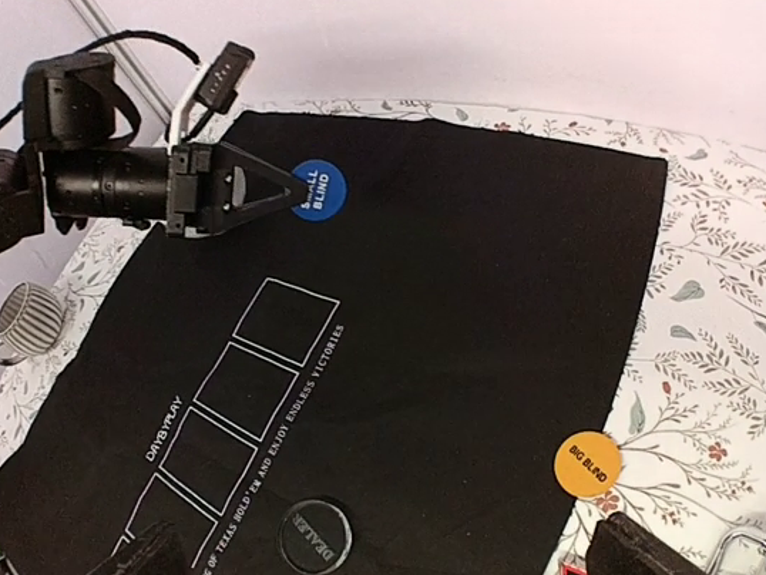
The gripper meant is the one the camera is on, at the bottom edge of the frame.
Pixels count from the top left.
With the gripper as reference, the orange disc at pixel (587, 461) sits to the right.
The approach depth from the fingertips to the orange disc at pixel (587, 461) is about 17 cm.
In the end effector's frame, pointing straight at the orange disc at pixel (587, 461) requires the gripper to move down.
